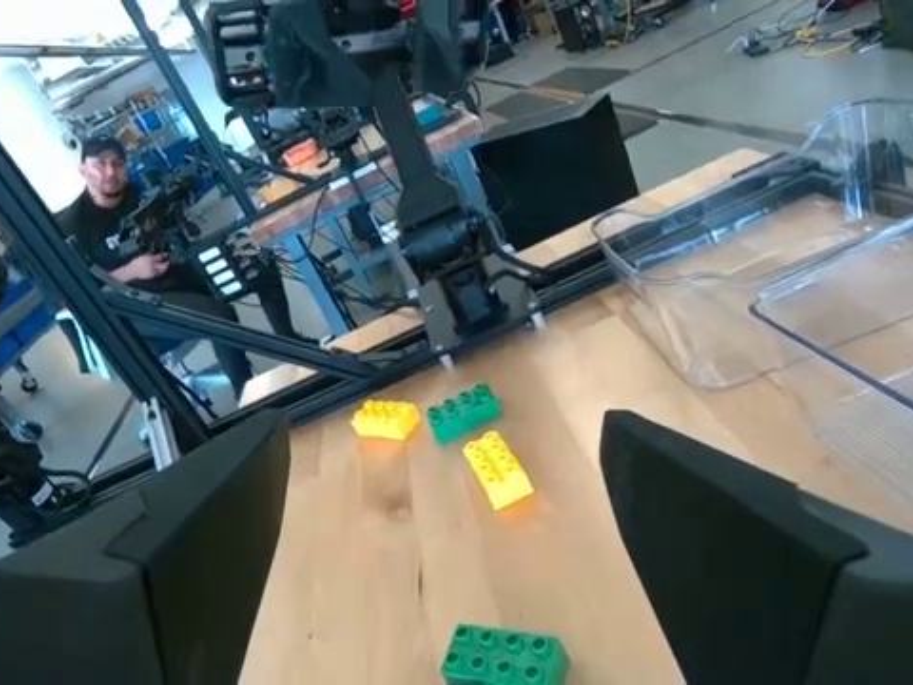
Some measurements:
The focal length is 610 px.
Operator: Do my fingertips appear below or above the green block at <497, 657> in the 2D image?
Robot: The fingertips appear above the green block at <497, 657> in the 2D image.
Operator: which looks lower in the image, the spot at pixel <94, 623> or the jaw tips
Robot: The spot at pixel <94, 623> is lower in the image.
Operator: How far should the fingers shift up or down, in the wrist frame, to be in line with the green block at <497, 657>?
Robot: Around 0.224 meters down, I think.
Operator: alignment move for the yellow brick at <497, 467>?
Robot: 0.066 meters to the right and 0.197 meters down to line up with the yellow brick at <497, 467>.
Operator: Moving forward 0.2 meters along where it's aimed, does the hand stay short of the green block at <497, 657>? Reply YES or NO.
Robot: NO.
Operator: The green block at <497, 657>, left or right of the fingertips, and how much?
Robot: 0.045 meters to the right to line up with the green block at <497, 657>.
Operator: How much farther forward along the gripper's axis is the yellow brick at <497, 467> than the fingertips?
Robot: 0.302 meters.
